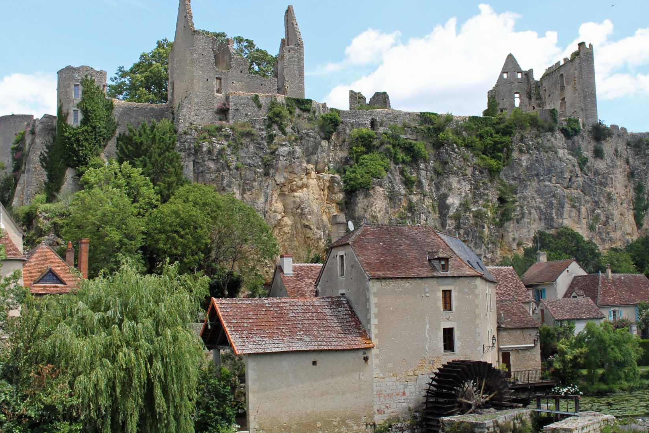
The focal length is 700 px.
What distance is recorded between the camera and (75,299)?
58.1 ft

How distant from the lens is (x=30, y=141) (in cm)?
4537

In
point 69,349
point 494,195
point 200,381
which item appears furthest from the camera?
point 494,195

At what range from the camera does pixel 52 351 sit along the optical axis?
16.1 meters

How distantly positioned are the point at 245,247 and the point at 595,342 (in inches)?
702

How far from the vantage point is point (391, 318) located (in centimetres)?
2252

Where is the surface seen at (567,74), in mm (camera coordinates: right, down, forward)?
(21683, -12699, 61626)

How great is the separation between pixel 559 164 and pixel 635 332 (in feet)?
59.6

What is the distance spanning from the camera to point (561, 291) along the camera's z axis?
46.7 metres

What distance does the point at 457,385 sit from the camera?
21.8 metres

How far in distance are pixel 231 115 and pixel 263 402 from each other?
29536 millimetres

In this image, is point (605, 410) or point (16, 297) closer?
point (16, 297)

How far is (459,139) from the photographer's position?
54.0 meters

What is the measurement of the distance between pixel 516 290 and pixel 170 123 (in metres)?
23.2

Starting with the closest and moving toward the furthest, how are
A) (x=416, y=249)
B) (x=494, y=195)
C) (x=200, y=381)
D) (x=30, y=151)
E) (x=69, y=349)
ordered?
(x=69, y=349)
(x=200, y=381)
(x=416, y=249)
(x=30, y=151)
(x=494, y=195)

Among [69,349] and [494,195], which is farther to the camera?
[494,195]

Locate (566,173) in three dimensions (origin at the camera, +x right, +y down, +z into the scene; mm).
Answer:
(19994, -3544, 57000)

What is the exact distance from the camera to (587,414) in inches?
861

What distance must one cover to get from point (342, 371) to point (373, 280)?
10.0 ft

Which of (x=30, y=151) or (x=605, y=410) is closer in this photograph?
(x=605, y=410)

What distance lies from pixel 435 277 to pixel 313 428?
6316 mm

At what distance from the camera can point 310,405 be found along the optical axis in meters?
20.7

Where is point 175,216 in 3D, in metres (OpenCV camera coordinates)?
(-7.11, 0.01, 33.99)
